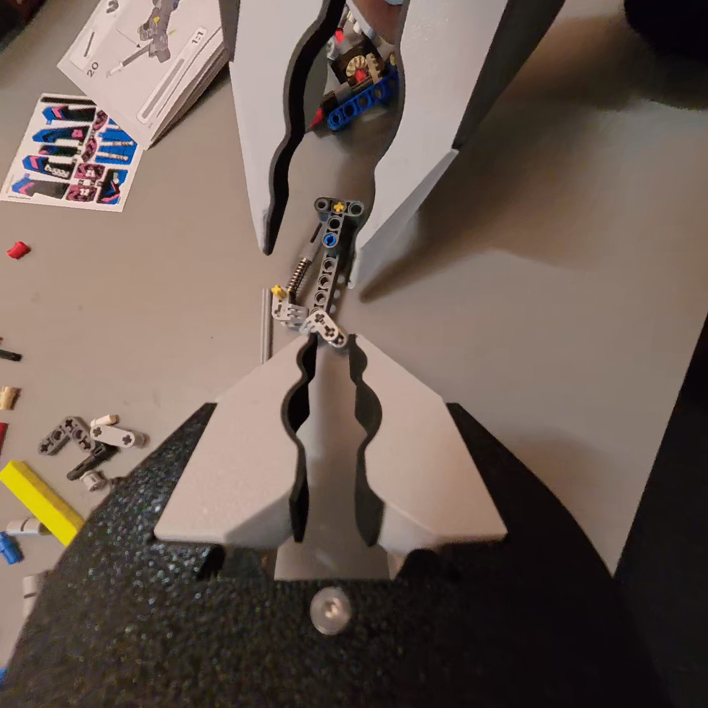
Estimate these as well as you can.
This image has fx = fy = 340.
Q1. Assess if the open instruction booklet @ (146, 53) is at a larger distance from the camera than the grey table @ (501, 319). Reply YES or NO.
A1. YES

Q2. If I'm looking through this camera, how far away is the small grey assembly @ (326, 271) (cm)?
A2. 16.3 cm

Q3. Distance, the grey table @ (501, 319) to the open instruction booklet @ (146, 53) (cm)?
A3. 25.8 cm

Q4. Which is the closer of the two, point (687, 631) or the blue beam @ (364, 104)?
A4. point (687, 631)

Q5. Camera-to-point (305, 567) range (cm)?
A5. 14.1 cm

